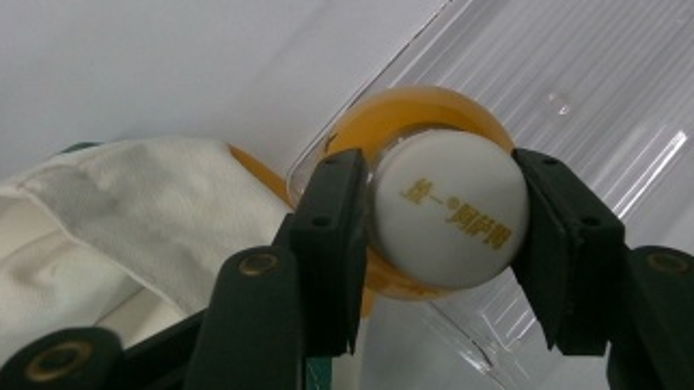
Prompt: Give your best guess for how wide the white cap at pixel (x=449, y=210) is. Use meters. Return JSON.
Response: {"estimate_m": 0.030}

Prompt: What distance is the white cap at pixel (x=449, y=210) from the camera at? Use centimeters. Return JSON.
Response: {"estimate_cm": 8.9}

